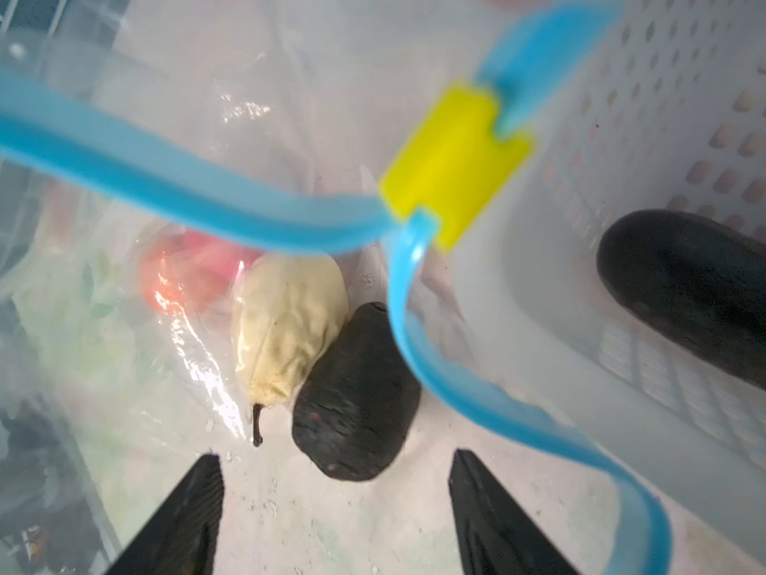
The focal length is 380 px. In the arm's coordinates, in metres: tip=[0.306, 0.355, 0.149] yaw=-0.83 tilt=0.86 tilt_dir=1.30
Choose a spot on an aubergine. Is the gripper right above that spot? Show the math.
Aubergine: pixel (748, 307)
Going straight down, the gripper lands at: (454, 406)
Offset right in the picture ≈ 0.108 m
Offset up in the picture ≈ 0.041 m
Picture right, in the arm's axes = (cos(yaw), sin(yaw)) = (cos(-0.83), sin(-0.83)) = (0.675, -0.738)
Picture up, in the arm's axes = (-sin(yaw), cos(yaw)) = (0.738, 0.675)
Move = offset right * picture right + offset up * picture up = 0.108 * (0.675, -0.738) + 0.041 * (0.738, 0.675) = (0.103, -0.052) m
Goal = tip + move = (0.306, 0.355) + (0.103, -0.052) = (0.409, 0.303) m
Length of the move = sqrt(0.103^2 + (-0.052)^2) = 0.115 m
Lined up (within 0.02 m)? 0.115 >= 0.02, so no
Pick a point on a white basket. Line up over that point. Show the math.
White basket: pixel (707, 118)
Going straight down, the gripper lands at: (454, 406)
Offset right in the picture ≈ 0.121 m
Offset up in the picture ≈ 0.122 m
Picture right, in the arm's axes = (cos(yaw), sin(yaw)) = (cos(-0.83), sin(-0.83)) = (0.675, -0.738)
Picture up, in the arm's axes = (-sin(yaw), cos(yaw)) = (0.738, 0.675)
Move = offset right * picture right + offset up * picture up = 0.121 * (0.675, -0.738) + 0.122 * (0.738, 0.675) = (0.172, -0.007) m
Goal = tip + move = (0.306, 0.355) + (0.172, -0.007) = (0.478, 0.348) m
Length of the move = sqrt(0.172^2 + (-0.007)^2) = 0.172 m
Already lined up (within 0.02 m)? 0.172 >= 0.02, so no
